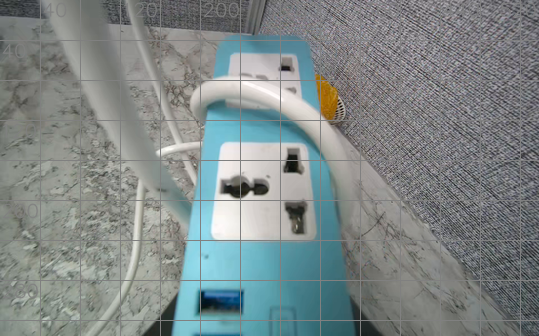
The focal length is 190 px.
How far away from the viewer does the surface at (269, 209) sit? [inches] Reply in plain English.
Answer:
I'd estimate 2.6 inches.
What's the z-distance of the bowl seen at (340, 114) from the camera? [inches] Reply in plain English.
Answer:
Looks like 20.6 inches.
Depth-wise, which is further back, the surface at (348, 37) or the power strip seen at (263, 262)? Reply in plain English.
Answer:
The surface at (348, 37) lies farther out.
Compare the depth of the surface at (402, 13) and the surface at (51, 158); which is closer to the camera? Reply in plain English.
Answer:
The closer one is the surface at (51, 158).
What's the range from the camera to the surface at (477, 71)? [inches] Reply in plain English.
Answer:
The surface at (477, 71) sits about 12.3 inches away.
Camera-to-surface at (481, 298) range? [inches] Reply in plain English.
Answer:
That's 13.7 inches.
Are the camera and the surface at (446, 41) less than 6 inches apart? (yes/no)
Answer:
No
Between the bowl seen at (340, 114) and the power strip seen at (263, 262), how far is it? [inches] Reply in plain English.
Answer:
Just about 21.1 inches.
